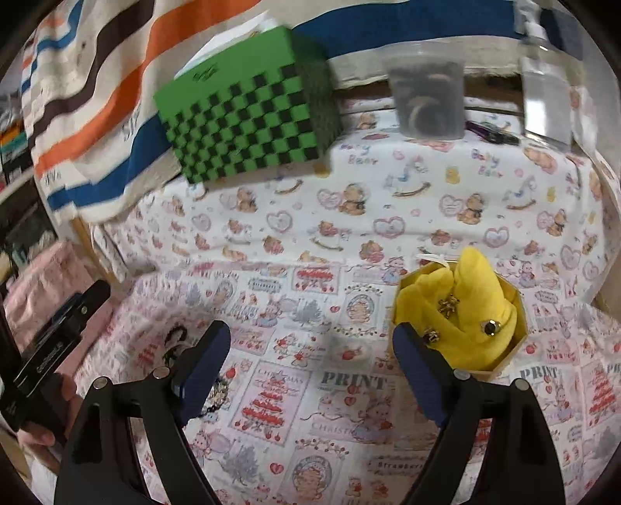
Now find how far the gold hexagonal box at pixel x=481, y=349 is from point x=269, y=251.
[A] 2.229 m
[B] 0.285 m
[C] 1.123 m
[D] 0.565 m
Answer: B
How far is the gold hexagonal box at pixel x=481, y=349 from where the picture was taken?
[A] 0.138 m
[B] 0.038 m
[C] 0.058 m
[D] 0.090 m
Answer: A
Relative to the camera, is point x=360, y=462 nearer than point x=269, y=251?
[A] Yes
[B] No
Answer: A
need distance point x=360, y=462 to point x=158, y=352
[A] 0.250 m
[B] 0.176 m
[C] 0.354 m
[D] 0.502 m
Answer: A
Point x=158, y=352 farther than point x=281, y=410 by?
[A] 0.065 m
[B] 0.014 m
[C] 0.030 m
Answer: A
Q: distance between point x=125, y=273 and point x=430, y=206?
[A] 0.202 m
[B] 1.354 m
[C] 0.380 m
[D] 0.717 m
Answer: D
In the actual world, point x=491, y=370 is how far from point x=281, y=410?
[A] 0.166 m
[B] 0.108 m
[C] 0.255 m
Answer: A
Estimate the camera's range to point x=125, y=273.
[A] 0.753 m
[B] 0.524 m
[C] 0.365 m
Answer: B
